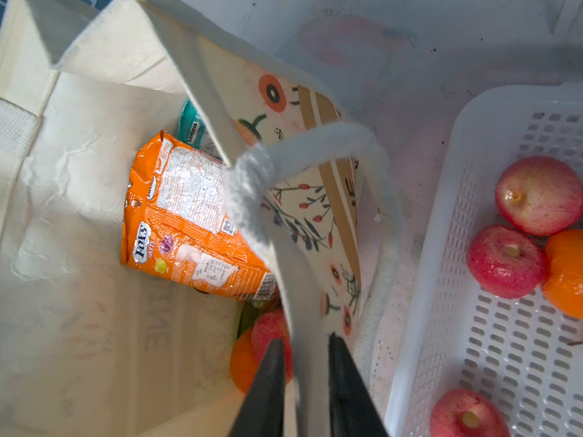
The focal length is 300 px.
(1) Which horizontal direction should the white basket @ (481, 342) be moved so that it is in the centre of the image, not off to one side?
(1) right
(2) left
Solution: (2)
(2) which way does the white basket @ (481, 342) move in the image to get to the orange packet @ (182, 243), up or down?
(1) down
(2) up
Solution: (2)
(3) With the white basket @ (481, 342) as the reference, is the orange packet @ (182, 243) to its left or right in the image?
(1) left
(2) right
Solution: (1)
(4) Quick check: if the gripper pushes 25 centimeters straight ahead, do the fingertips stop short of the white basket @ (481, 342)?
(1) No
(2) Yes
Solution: (1)
